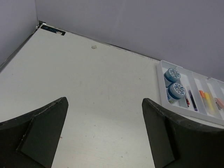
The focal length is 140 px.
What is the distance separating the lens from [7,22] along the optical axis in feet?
1.568

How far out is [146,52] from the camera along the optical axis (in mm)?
766

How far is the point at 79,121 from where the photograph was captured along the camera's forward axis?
43.1cm

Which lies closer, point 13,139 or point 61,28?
point 13,139

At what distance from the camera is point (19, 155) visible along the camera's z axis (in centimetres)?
7.3

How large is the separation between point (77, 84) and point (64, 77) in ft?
0.181

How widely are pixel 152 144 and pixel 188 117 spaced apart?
55.0cm

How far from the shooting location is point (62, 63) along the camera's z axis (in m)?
0.549

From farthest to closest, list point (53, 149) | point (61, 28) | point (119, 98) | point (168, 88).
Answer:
point (61, 28) → point (168, 88) → point (119, 98) → point (53, 149)

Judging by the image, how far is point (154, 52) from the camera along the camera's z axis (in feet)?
2.494

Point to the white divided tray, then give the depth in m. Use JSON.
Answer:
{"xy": [161, 75], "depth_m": 0.650}

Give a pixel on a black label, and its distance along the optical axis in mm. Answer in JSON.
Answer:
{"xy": [52, 30], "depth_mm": 650}

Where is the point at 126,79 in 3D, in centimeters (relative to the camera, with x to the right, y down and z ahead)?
(7.7, -2.6, 60.3)

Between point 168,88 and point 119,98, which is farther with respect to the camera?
point 168,88

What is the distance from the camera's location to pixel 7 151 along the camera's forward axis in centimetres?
6.5

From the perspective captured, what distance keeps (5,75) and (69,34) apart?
34.3cm

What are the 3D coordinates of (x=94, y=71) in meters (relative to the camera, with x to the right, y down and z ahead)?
(-0.063, -0.057, 0.573)

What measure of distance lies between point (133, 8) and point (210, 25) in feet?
1.187

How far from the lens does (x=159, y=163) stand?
10.0 cm
